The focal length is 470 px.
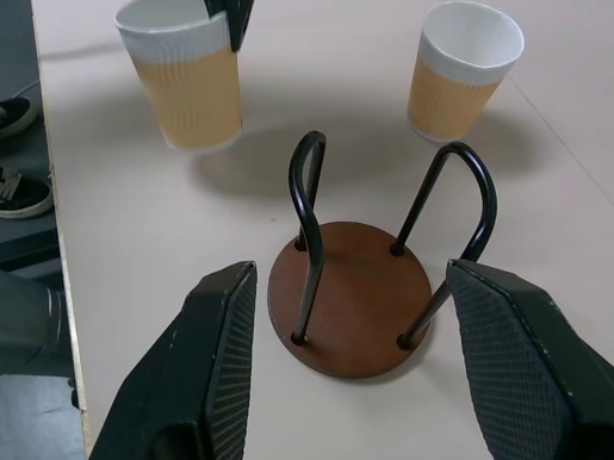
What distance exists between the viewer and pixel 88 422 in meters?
0.26

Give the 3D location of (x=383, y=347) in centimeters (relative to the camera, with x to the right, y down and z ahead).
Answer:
(4.6, 7.1, 28.6)

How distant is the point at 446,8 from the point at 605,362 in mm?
328

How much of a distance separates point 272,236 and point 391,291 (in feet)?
0.29

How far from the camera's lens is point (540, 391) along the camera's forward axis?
6.6 cm

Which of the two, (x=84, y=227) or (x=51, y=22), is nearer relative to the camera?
(x=84, y=227)

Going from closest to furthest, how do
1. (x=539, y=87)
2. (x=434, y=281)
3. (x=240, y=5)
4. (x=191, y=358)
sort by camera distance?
1. (x=191, y=358)
2. (x=240, y=5)
3. (x=434, y=281)
4. (x=539, y=87)

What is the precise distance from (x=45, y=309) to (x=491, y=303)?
0.48 m

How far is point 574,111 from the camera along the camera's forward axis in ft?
1.35

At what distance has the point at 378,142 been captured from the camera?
1.240 ft

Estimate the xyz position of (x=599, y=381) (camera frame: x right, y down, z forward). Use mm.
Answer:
(40, 21, 64)

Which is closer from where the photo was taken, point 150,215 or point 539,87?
point 150,215

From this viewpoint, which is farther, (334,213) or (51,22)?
(51,22)

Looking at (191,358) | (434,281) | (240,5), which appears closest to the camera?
(191,358)

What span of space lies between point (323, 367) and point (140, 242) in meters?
0.15

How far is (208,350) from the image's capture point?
6.9cm

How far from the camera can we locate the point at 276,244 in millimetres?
325

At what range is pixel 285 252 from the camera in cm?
31.6

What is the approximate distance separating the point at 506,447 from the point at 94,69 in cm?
42.4

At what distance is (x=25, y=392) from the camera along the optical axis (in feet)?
3.29

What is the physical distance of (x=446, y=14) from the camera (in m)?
0.34

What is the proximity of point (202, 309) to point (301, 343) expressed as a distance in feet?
0.69

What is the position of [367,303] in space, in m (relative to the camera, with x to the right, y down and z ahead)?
(0.038, 0.046, 0.300)
